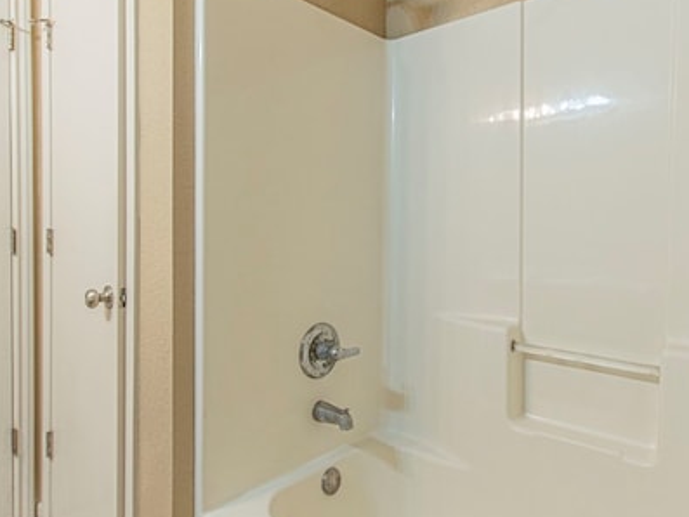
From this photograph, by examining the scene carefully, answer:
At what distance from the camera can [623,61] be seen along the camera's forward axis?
112 cm

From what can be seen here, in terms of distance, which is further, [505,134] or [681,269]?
[505,134]

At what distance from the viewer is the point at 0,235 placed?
191cm

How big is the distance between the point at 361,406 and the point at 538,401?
55 centimetres

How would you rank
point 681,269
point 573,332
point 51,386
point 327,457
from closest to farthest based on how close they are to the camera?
point 681,269 < point 573,332 < point 327,457 < point 51,386

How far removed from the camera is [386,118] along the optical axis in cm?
162

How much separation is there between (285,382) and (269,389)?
0.05 m

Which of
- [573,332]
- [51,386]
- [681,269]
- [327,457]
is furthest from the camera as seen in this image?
[51,386]

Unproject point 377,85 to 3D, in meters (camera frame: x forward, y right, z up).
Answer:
(1.59, 0.11, 0.55)

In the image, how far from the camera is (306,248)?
142 cm

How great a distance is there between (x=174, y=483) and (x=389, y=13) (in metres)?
1.48

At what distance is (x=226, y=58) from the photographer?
1.22 m

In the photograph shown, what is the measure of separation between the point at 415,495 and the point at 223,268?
901 mm

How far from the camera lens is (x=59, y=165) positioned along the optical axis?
177 centimetres

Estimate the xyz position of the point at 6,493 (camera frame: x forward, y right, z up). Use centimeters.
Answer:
(200, -118, -82)

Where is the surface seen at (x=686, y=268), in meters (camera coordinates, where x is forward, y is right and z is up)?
(1.05, 0.76, -0.02)

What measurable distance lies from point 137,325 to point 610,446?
1199 millimetres

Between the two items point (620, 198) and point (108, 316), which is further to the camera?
point (108, 316)

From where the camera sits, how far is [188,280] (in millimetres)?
1234

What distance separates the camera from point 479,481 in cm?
143

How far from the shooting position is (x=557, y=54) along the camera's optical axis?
1236 millimetres

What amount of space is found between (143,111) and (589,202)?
3.69 ft
